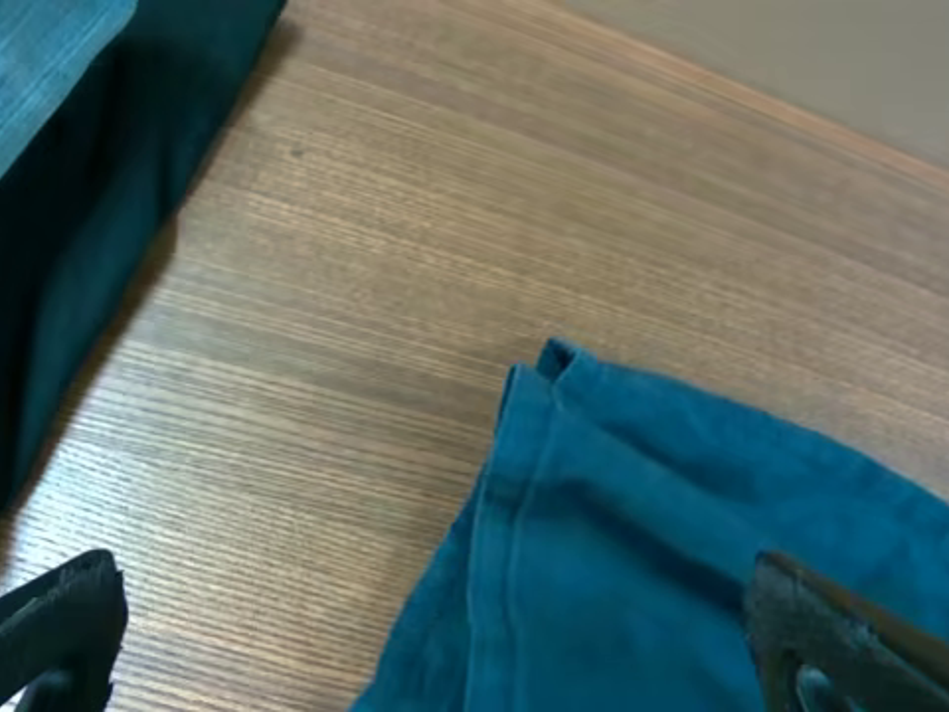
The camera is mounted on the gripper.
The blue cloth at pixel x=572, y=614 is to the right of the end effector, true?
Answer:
Yes
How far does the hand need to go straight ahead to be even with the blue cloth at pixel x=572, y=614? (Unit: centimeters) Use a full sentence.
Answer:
Along the gripper's pointing direction, the blue cloth at pixel x=572, y=614 lies ahead of the fingertips by 6.9 centimeters.
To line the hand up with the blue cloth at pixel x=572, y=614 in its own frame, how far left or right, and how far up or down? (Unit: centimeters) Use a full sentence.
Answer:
The alignment correction needed for the blue cloth at pixel x=572, y=614 in the end effector's frame is 4.1 centimeters right and 8.2 centimeters down.
